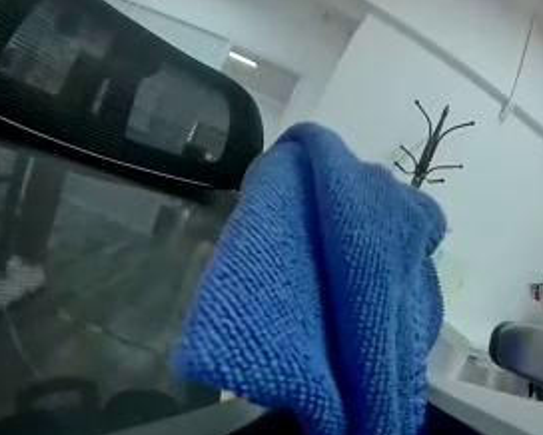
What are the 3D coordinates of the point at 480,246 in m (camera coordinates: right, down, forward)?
(1.270, 0.176, 1.548)

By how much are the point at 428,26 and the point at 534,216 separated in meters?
1.44

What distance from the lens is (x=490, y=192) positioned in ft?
4.98

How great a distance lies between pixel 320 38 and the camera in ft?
10.62

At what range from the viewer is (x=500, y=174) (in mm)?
1506

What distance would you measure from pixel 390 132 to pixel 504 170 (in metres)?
0.83

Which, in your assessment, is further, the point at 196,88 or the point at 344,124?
the point at 344,124

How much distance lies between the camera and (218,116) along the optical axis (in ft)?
1.33

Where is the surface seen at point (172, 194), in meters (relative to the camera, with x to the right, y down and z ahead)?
(-0.130, -0.030, 0.411)

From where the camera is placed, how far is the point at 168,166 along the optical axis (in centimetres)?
38.4

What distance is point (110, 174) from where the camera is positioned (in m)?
0.35

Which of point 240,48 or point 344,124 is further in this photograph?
point 240,48

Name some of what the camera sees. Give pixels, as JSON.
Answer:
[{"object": "blue cloth", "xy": [324, 308]}]

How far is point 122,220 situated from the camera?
1.200 ft

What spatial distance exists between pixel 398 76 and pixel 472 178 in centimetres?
75.0

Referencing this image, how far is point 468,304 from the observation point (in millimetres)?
1563

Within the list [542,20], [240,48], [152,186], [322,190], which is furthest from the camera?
[240,48]

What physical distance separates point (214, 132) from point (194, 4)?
374.3 cm
